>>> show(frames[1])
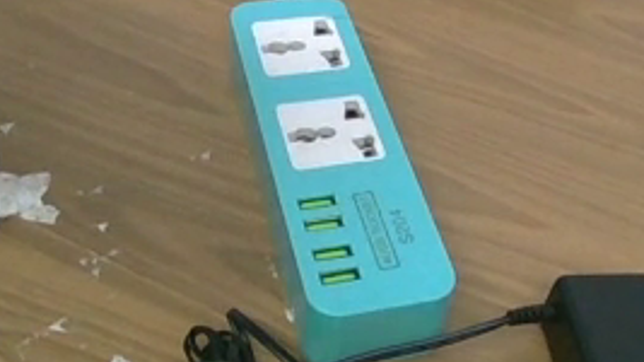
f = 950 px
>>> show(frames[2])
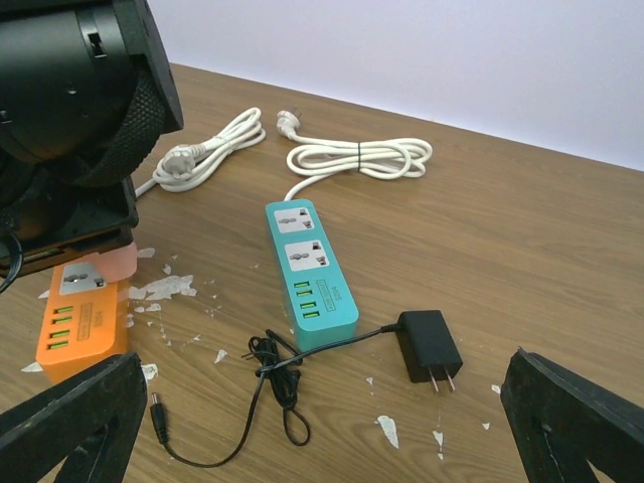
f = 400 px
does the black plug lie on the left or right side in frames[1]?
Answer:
Right
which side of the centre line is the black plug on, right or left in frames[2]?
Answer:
Right
